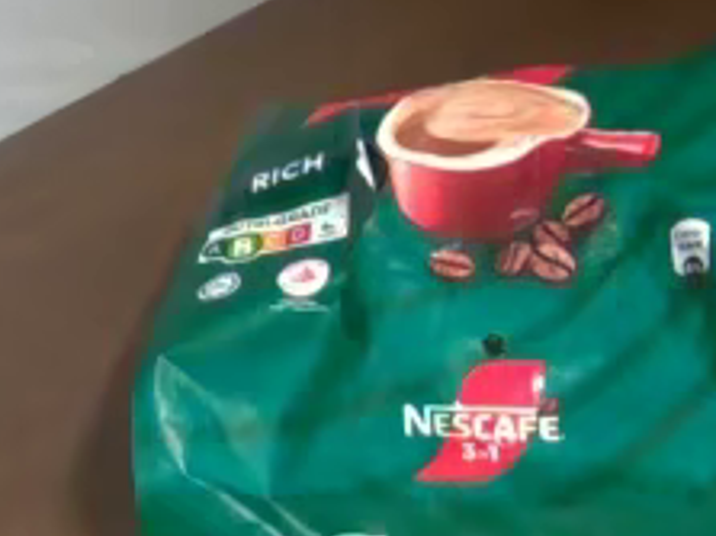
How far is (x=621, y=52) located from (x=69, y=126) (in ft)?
0.953

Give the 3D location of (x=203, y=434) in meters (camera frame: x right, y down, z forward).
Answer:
(-0.042, 0.046, 0.285)

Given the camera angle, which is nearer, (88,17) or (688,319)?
(688,319)

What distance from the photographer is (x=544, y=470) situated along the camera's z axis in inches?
10.61

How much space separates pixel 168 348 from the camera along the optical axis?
294mm

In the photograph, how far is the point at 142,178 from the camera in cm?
52.4

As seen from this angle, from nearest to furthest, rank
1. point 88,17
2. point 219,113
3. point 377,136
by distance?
point 377,136
point 219,113
point 88,17

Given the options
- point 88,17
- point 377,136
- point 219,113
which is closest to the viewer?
point 377,136

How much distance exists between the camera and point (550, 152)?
0.302 metres

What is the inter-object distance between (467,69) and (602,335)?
0.281 meters

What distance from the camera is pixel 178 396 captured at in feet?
0.942

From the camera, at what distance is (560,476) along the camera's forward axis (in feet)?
0.881

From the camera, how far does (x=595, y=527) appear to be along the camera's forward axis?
0.879 feet

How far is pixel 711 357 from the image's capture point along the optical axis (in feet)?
0.875

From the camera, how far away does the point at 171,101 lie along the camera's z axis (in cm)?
59.0

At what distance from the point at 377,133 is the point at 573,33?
0.242 metres

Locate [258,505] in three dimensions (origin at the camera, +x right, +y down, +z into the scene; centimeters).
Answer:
(-2.7, 6.5, 28.3)

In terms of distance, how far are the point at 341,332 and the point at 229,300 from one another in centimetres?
3.5

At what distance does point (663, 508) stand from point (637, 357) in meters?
0.036

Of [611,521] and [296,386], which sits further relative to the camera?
[296,386]

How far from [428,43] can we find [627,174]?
0.960ft

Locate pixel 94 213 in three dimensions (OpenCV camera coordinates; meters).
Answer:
(-0.129, -0.028, 0.504)

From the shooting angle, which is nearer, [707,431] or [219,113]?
[707,431]
